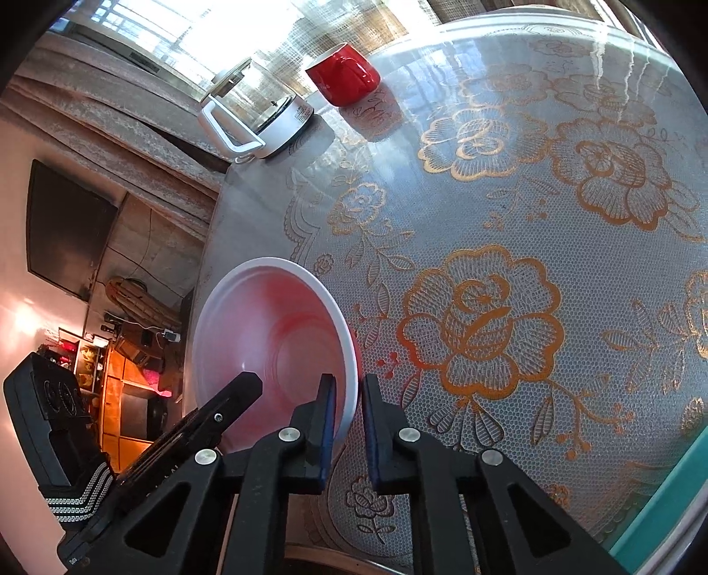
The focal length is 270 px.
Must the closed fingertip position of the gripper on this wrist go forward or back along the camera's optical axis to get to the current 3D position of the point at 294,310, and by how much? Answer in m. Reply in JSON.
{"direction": "forward", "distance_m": 0.043}

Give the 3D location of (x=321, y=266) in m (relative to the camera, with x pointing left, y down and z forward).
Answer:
(0.022, -0.034, 0.215)

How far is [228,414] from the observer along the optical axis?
133mm

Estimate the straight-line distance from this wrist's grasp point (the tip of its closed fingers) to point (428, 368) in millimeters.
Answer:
42

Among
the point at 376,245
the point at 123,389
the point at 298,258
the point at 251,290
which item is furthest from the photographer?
the point at 123,389

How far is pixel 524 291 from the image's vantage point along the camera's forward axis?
0.391ft

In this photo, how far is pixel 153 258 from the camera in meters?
1.16

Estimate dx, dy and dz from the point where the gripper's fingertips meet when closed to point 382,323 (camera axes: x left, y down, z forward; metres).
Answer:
(-0.019, -0.027, 0.034)

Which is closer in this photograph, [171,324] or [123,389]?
[171,324]

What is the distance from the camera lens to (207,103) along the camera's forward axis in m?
0.27

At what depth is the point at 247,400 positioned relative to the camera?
0.15m

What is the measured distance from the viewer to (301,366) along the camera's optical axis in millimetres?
176

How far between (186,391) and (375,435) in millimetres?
299

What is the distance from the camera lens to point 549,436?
88 millimetres

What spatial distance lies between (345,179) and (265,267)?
0.15 metres

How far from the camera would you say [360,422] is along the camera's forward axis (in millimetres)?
147

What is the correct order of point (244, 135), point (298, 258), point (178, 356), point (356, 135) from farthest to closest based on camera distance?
1. point (178, 356)
2. point (244, 135)
3. point (356, 135)
4. point (298, 258)

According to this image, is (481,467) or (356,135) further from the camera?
(356,135)

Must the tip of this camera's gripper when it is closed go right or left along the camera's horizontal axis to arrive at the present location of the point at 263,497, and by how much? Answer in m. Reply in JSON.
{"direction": "left", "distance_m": 0.022}

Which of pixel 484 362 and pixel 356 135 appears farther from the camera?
pixel 356 135

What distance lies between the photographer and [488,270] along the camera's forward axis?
0.442 feet

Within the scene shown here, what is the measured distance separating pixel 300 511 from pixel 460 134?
31.3 centimetres

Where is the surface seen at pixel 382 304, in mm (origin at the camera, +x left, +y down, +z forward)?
(-21, -3, 168)

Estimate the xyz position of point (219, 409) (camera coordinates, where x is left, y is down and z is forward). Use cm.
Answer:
(7.0, 5.5, 12.9)

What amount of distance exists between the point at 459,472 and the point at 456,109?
0.28 metres

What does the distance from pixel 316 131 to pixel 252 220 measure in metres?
0.17

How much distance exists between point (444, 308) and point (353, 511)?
0.13 m
